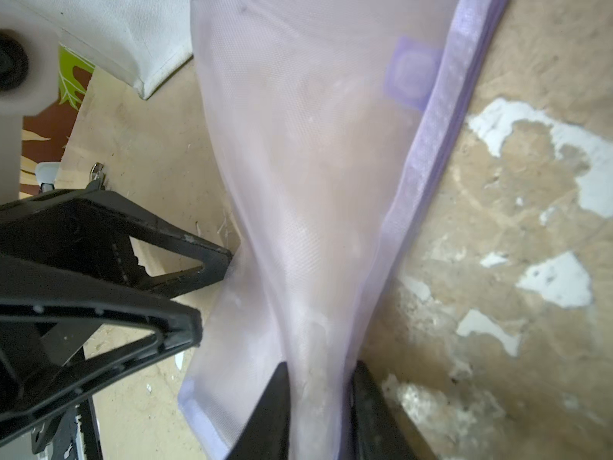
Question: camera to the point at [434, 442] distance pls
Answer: 8.1 cm

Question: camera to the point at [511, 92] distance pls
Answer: 8.1 cm

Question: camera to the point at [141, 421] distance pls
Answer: 18.6 cm

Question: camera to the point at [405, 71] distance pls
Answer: 10.4 cm

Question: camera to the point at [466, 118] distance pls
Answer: 8.8 cm

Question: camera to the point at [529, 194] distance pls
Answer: 7.5 cm

